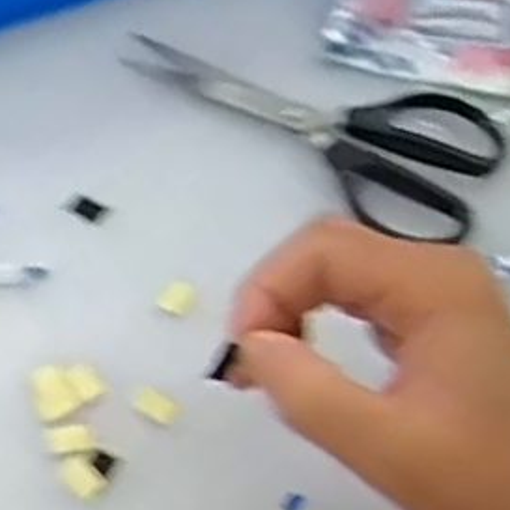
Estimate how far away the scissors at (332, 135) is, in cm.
50.0
